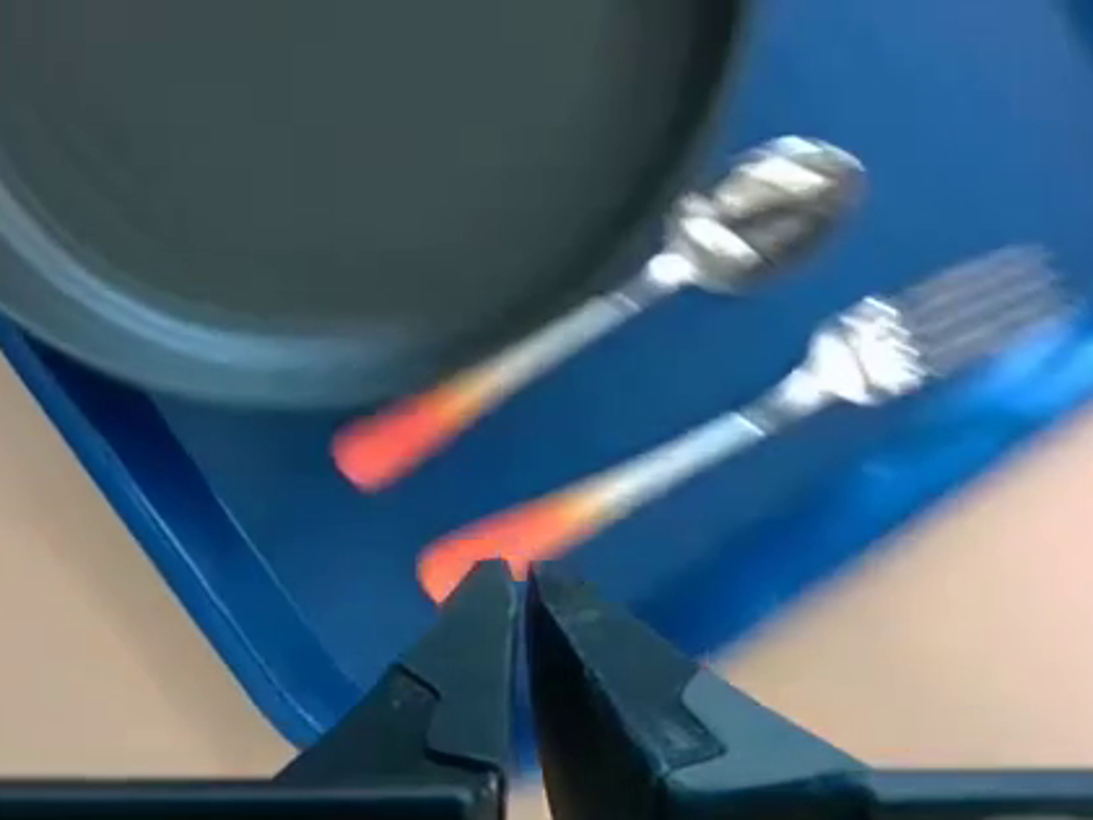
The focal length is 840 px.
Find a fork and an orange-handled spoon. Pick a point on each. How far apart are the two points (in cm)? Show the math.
Fork: at (902, 341), depth: about 28.3 cm
Orange-handled spoon: at (751, 224), depth: about 27.0 cm
Gap across the image: about 6.7 cm
Depth gap = 28.3 - 27.0 = 1.3 cm
Total distance = sqrt(gap across the image^2 + depth gap^2) = sqrt(6.7^2 + 1.3^2) = 6.8 cm
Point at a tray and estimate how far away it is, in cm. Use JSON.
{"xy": [1057, 120], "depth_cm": 26.9}
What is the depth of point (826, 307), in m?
0.280
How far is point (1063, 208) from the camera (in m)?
0.275
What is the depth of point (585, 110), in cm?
26.4
